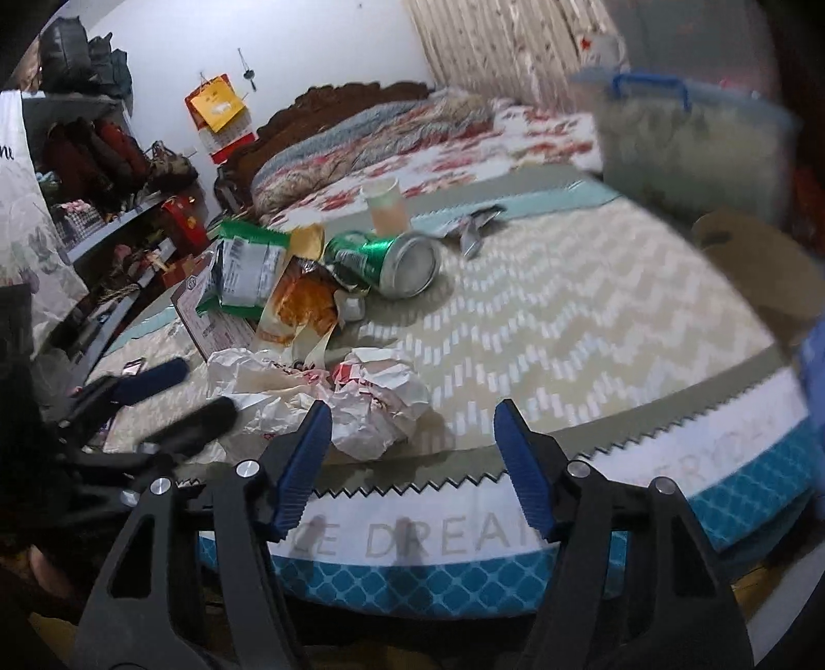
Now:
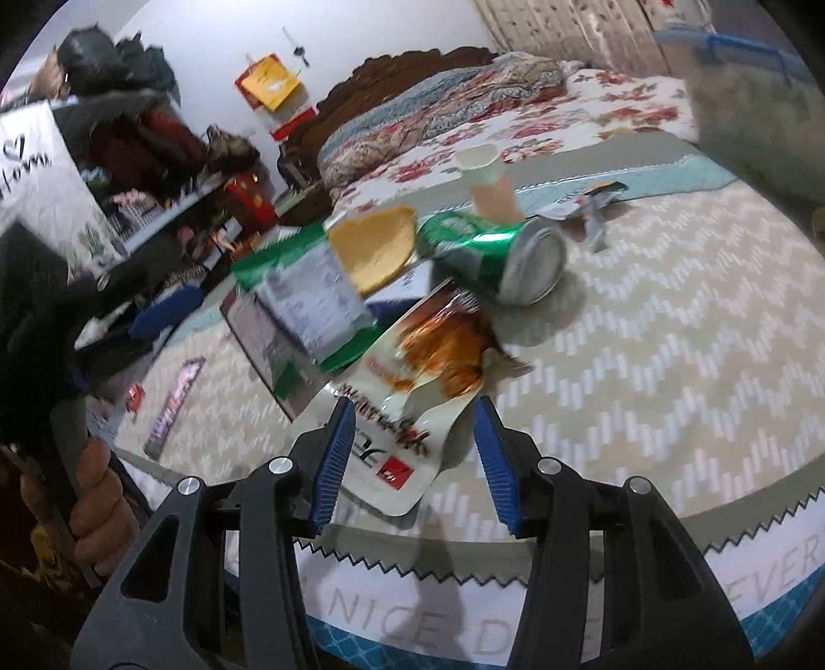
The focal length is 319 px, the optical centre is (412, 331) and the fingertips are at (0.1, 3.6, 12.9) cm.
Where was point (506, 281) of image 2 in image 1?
[384, 277]
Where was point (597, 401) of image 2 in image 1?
[452, 358]
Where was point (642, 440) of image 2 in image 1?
[489, 382]
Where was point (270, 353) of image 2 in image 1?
[207, 335]
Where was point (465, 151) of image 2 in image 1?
[383, 182]
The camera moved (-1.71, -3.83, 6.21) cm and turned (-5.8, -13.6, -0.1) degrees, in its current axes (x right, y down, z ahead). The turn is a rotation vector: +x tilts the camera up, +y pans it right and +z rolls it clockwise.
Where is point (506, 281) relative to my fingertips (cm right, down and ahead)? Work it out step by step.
In image 1: (384, 277)
Lens distortion: too large to triangulate
Depth by eye ≈ 17.0 cm
Right of the camera ≈ 5.2 cm
Down from the camera ≈ -2.8 cm
Offset = (right, down, depth) − fingertips = (5.2, -2.8, 17.0) − (0.1, 3.6, 12.9) = (5.1, -6.4, 4.1) cm
Is that point where the fingertips would close? no
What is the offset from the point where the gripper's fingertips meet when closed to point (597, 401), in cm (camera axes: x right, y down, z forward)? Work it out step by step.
In image 1: (452, 358)
Lens distortion: too large to triangulate
Depth by eye ≈ 14.0 cm
Right of the camera ≈ 9.4 cm
Down from the camera ≈ 3.6 cm
Offset = (right, down, depth) − fingertips = (9.4, 3.6, 14.0) − (0.1, 3.6, 12.9) = (9.3, 0.0, 1.1) cm
Is that point where the fingertips would close? no
